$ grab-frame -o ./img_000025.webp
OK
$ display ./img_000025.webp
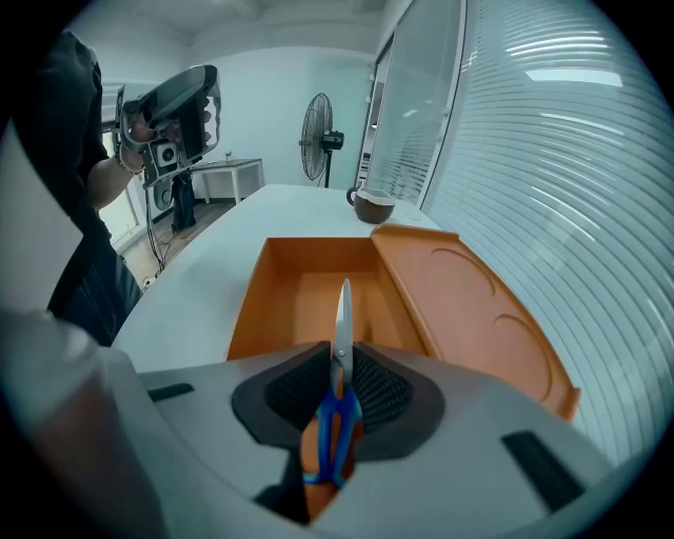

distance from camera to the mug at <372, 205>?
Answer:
13.5 inches
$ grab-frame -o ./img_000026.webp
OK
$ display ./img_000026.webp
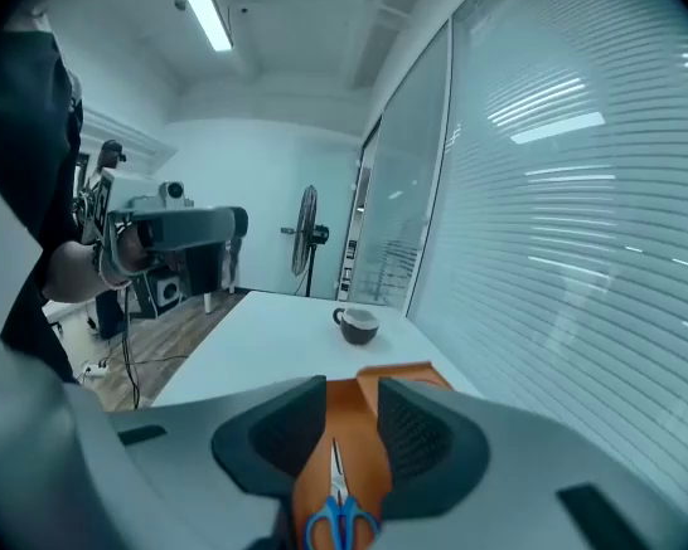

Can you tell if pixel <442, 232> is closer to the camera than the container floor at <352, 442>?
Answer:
no
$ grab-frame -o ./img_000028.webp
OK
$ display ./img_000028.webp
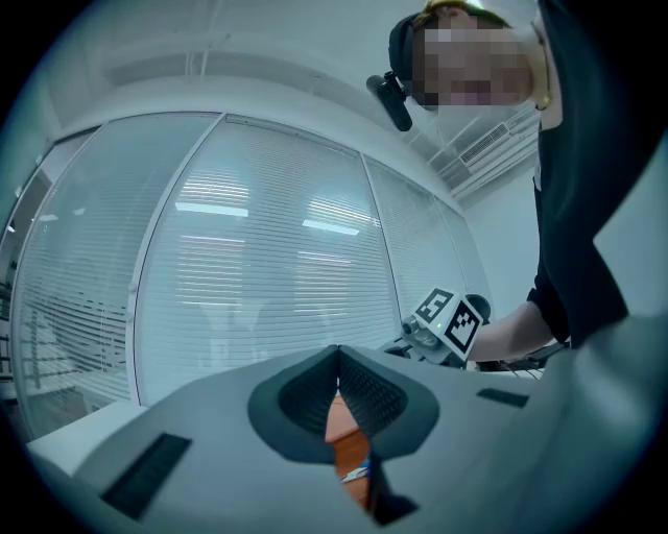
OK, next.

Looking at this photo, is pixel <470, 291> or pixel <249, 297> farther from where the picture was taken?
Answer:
pixel <470, 291>
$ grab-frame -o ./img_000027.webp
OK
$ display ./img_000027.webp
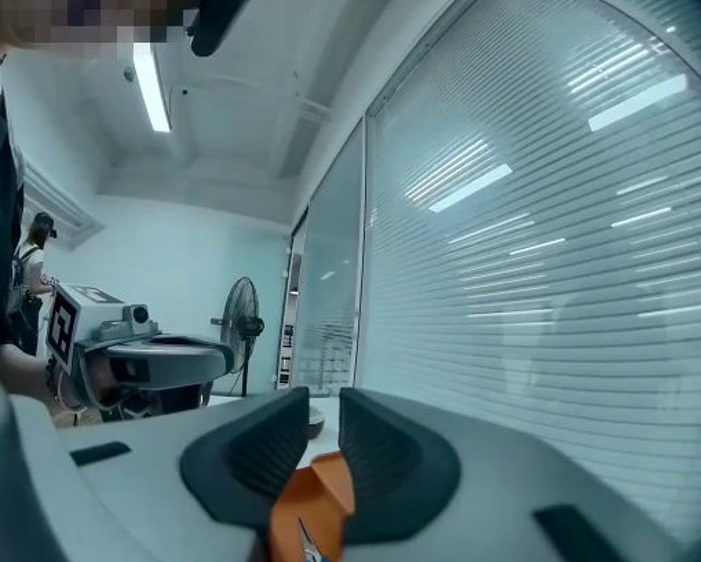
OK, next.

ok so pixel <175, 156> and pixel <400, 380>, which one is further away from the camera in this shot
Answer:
pixel <175, 156>
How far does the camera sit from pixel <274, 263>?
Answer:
97.4 inches
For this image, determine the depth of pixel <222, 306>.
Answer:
83.3 inches
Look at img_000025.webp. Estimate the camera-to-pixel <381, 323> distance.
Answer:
6.4 inches
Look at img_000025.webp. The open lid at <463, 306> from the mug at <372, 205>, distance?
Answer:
11.4 inches
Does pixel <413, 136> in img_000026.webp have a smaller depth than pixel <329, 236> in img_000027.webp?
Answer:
yes
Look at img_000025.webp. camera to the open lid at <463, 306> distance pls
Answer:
4.3 inches
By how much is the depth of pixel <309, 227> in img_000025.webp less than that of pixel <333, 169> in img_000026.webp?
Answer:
74.6 inches
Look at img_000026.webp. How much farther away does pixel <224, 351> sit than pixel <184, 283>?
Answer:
6.8 inches
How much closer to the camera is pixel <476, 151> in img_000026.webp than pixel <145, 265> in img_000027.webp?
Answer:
52.1 inches
